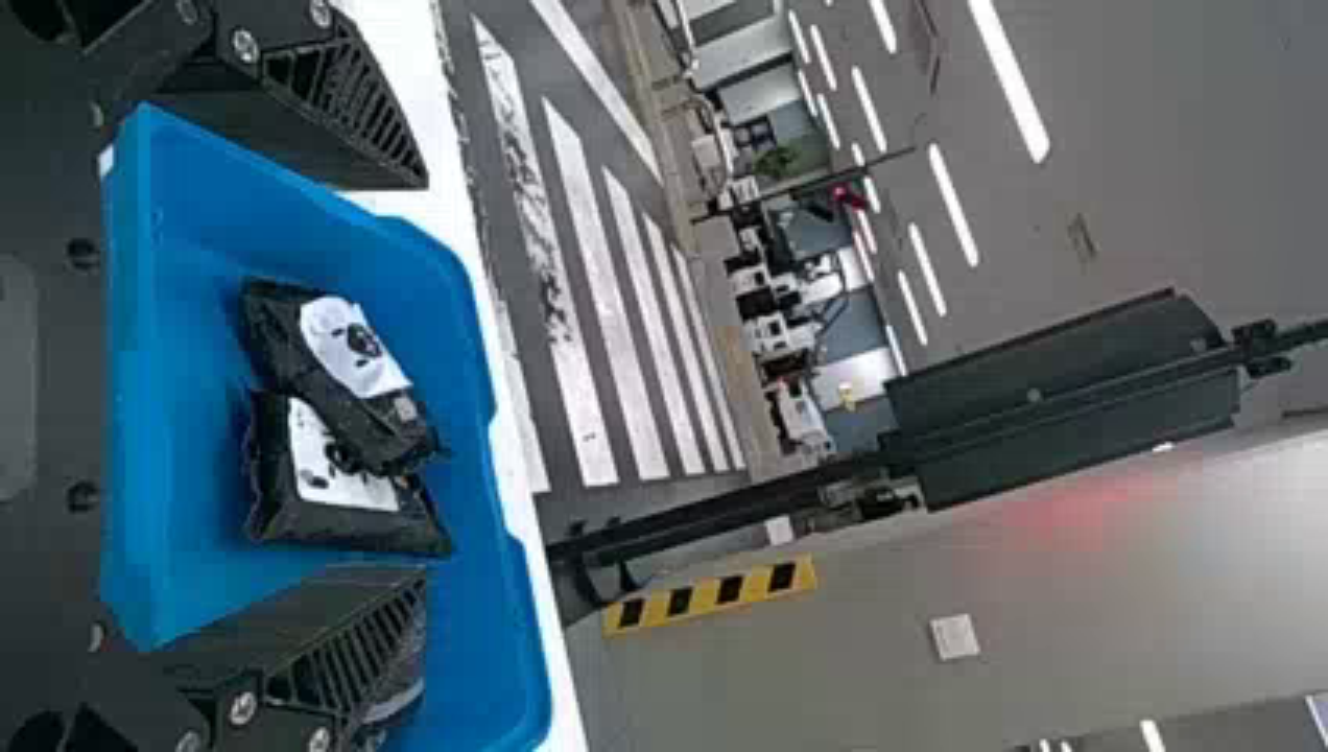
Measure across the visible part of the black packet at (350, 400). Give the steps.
Physical size ≈ 12.6 cm
Endpoints: (271, 284), (402, 475)
Size in pixels = √((402 - 271)² + (475 - 284)²) = 232 px
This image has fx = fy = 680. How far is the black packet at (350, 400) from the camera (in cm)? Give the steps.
Distance = focal length × physical size / size in pixels = 680 × 12.6 / 232 = 36.9 cm
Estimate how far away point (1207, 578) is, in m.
2.01
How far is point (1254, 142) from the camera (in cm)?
243.5
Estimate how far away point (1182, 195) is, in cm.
294.9
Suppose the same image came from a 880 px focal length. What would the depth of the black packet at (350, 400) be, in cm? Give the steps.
Distance = focal length × physical size / size in pixels = 880 × 12.6 / 232 = 47.8 cm
